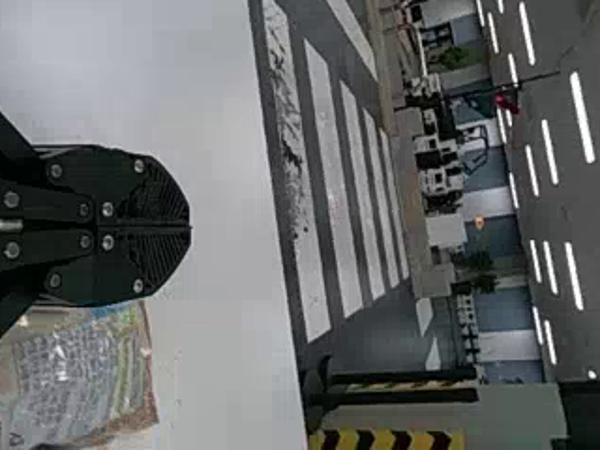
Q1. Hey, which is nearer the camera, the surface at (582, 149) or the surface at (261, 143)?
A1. The surface at (261, 143).

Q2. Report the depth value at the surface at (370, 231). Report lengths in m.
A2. 4.27 m.

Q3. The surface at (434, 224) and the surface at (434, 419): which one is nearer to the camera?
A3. The surface at (434, 419).

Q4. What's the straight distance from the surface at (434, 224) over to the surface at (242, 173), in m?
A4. 8.38 m.

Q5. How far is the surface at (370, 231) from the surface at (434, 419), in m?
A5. 2.29 m.

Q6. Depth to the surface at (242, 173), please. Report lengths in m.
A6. 0.47 m.

